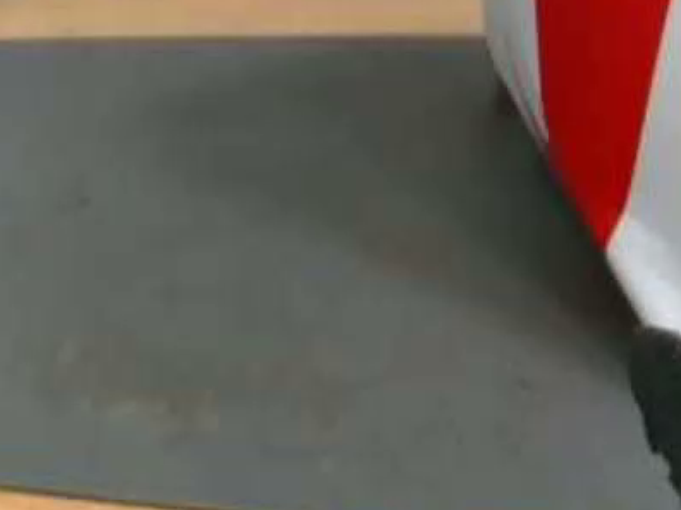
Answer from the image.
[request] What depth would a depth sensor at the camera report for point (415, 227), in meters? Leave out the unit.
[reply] 0.328
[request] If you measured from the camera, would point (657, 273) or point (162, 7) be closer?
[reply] point (657, 273)
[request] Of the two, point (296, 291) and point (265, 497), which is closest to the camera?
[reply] point (265, 497)
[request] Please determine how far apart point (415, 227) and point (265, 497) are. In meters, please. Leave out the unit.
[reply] 0.143
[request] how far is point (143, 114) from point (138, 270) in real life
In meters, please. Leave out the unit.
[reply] 0.161
